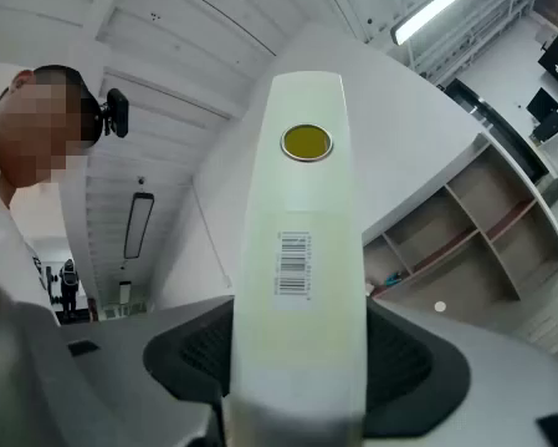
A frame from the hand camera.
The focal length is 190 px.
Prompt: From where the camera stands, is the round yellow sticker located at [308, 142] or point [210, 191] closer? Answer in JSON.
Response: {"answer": "round yellow sticker located at [308, 142]"}

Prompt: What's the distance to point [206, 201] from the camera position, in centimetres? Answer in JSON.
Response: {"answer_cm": 199.9}

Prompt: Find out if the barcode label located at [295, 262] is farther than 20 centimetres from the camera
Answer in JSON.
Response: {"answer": false}

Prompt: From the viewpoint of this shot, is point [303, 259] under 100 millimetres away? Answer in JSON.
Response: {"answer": true}

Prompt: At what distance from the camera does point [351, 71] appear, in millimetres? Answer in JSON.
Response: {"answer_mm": 892}

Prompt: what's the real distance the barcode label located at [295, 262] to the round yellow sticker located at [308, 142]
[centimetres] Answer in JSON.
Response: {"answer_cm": 6.4}

